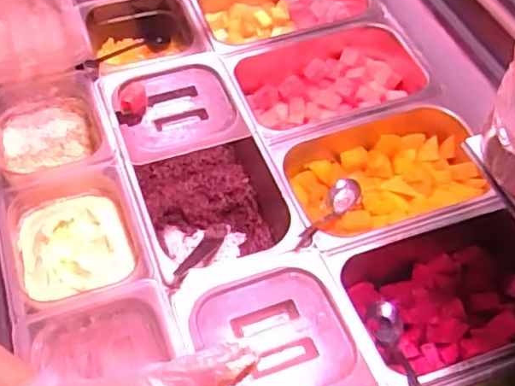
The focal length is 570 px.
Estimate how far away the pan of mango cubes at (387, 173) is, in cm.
71.7
